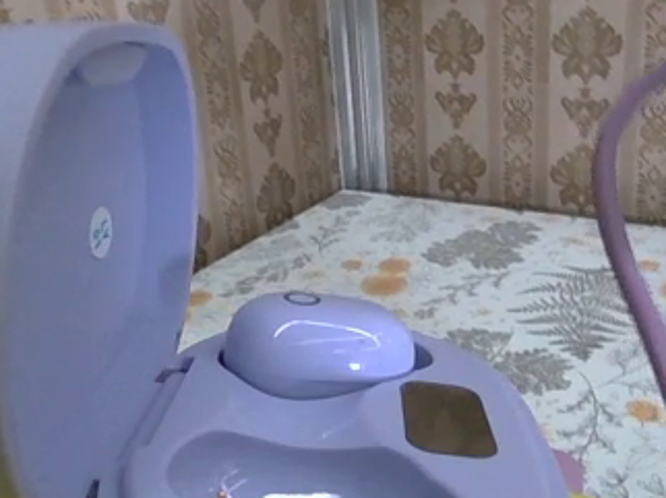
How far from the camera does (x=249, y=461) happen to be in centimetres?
7.2

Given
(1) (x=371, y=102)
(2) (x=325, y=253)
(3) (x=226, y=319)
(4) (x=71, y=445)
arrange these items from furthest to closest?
1. (1) (x=371, y=102)
2. (2) (x=325, y=253)
3. (3) (x=226, y=319)
4. (4) (x=71, y=445)

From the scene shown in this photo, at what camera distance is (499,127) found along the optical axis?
86.4 centimetres

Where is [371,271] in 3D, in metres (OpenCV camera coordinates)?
(0.033, 0.020, 0.710)

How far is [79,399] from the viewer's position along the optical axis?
0.074 metres

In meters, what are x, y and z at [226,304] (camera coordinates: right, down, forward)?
(-0.088, 0.046, 0.669)

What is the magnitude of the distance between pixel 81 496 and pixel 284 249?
70.9cm

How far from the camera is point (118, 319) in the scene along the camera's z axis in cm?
8.8

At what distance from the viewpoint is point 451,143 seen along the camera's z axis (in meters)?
0.902

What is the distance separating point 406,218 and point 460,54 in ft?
0.616

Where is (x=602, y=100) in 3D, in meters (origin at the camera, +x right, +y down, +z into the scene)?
(0.267, -0.147, 0.795)

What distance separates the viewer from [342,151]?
0.947 m

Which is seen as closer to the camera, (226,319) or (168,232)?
(168,232)

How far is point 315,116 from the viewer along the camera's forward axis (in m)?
0.899

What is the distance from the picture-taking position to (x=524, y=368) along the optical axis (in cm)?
53.9

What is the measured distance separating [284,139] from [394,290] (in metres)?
0.260

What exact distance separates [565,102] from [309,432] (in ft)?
2.613

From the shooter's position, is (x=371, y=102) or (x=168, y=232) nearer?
(x=168, y=232)

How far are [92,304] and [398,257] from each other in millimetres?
662

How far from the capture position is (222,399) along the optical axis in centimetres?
7.9

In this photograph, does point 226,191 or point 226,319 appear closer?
point 226,319

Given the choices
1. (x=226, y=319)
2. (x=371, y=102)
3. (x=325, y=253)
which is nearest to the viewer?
(x=226, y=319)
